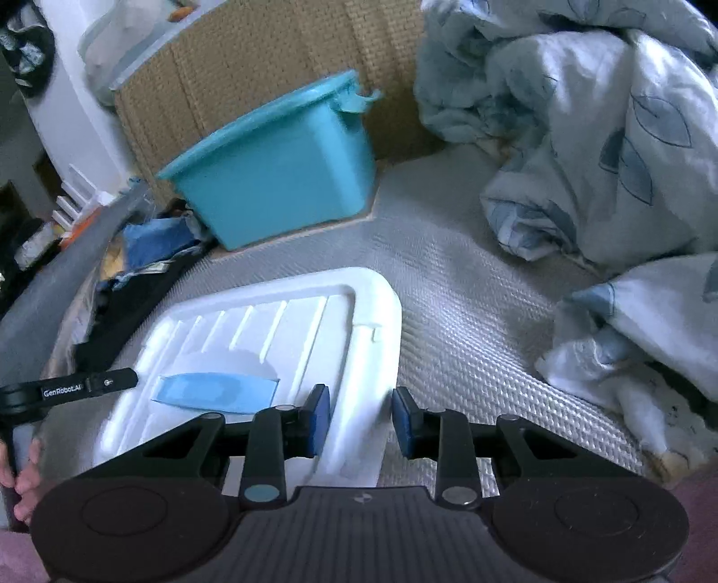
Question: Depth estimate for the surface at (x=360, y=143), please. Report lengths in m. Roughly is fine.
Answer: It's 0.38m away.

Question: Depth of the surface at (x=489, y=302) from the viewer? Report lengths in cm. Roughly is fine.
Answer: Close to 21cm.

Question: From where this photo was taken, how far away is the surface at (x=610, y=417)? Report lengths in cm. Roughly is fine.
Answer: I'd estimate 11cm.

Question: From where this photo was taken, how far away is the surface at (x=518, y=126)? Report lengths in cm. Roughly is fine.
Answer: Close to 27cm.

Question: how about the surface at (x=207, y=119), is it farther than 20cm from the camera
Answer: Yes.

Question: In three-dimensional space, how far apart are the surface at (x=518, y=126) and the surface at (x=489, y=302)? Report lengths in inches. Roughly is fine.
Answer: Around 8in, point to point.

